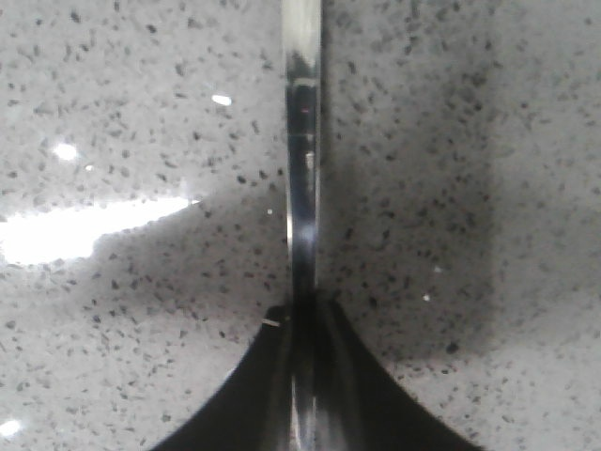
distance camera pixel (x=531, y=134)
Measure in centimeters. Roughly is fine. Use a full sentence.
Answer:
Looking through the camera, pixel (x=531, y=134) is about 11 centimeters away.
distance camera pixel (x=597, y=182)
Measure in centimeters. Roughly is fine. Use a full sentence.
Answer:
Looking through the camera, pixel (x=597, y=182) is about 12 centimeters away.
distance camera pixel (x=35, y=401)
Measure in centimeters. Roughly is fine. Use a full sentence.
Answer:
Looking through the camera, pixel (x=35, y=401) is about 13 centimeters away.
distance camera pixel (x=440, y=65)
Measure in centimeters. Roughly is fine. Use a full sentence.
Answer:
Looking through the camera, pixel (x=440, y=65) is about 11 centimeters away.
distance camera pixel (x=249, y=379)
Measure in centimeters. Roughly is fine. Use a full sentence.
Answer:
Looking through the camera, pixel (x=249, y=379) is about 8 centimeters away.
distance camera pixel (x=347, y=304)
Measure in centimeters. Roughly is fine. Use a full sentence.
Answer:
Looking through the camera, pixel (x=347, y=304) is about 12 centimeters away.
